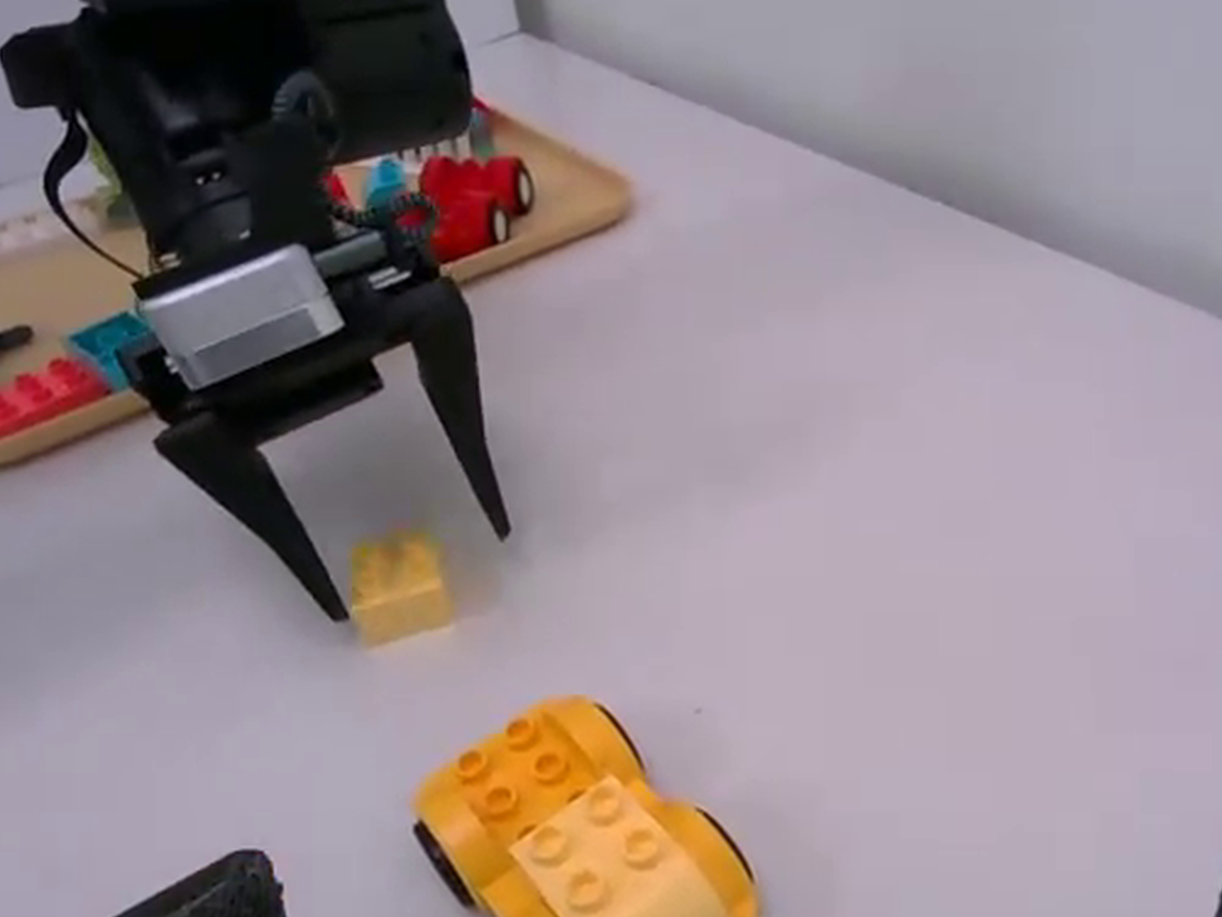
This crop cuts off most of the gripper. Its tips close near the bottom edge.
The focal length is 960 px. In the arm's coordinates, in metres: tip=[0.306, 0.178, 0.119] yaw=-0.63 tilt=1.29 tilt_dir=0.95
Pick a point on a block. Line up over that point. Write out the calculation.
Block: at (397, 573)
Spot straight below the gripper: below the image
Offset right in the image ≈ -0.131 m
Offset up in the image ≈ 0.194 m
Image right, in the arm's axes = (cos(yaw), sin(yaw)) = (cos(-0.63), sin(-0.63)) = (0.808, -0.589)
Image up, in the arm's axes = (-sin(yaw), cos(yaw)) = (0.589, 0.808)
Move = offset right × image right + offset up × image up = -0.131 × (0.808, -0.589) + 0.194 × (0.589, 0.808) = (0.008, 0.234) m
New position = tip + move = (0.306, 0.178) + (0.008, 0.234) = (0.314, 0.412) m
Distance to move = √(0.008² + 0.234²) = 0.234 m
Lined up already (within 0.02 m)? 0.234 ≥ 0.02, so no
